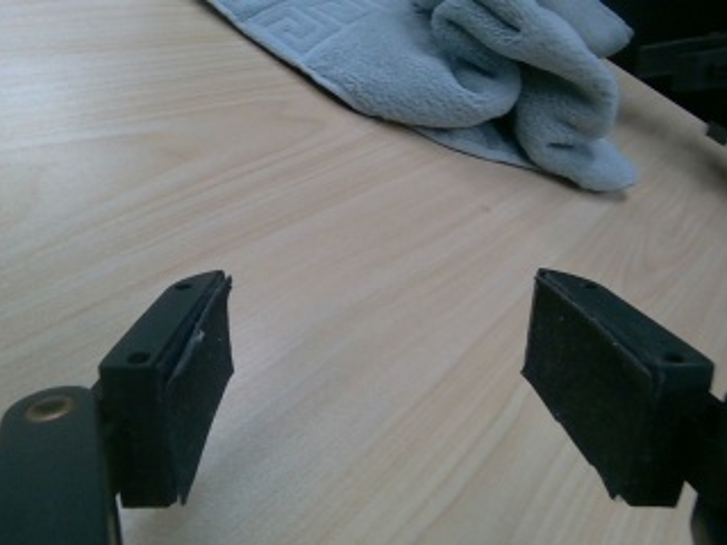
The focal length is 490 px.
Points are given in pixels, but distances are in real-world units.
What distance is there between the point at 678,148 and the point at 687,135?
2.06 inches

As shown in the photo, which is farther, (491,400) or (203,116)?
(203,116)

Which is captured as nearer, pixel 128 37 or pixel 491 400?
pixel 491 400

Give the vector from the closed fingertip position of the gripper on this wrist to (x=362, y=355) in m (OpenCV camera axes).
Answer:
(-0.003, 0.022, 0.061)

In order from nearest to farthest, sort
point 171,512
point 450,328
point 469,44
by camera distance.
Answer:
point 171,512 → point 450,328 → point 469,44

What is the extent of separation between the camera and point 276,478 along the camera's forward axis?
0.137 metres

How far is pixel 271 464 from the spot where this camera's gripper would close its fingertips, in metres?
0.060

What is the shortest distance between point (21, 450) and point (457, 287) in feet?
0.598

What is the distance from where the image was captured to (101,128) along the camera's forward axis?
19.5cm

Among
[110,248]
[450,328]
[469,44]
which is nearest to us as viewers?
[110,248]

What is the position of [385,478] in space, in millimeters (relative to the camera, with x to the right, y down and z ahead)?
(6, 62, 149)

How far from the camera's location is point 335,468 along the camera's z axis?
14.5 centimetres

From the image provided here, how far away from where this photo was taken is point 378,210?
23.1 centimetres

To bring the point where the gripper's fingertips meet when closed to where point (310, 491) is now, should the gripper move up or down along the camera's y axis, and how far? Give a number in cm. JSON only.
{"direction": "down", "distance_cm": 5.4}

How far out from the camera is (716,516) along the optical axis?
0.066 m

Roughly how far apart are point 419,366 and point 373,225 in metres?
0.071

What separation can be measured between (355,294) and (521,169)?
6.79 inches

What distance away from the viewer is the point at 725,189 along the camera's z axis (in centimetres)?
41.8

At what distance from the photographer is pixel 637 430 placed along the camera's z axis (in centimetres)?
7.2

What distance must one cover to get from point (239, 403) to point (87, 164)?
0.111m

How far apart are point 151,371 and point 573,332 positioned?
69 mm

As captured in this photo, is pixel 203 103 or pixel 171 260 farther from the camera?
pixel 203 103

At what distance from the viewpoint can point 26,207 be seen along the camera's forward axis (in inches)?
6.26

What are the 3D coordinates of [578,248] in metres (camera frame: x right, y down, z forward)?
(0.117, -0.013, 0.277)

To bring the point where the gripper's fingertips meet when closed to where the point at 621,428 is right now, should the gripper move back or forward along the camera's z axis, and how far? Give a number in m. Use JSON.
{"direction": "back", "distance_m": 0.038}

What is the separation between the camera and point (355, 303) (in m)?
0.189

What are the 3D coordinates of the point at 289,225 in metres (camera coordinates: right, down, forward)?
(-0.031, -0.019, 0.203)
